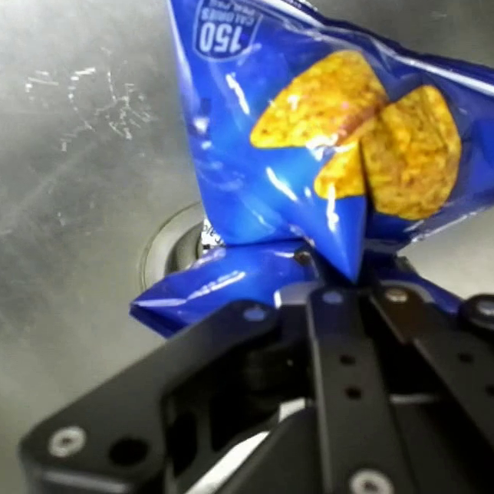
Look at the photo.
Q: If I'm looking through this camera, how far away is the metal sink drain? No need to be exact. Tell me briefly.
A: Maybe 33 centimeters.
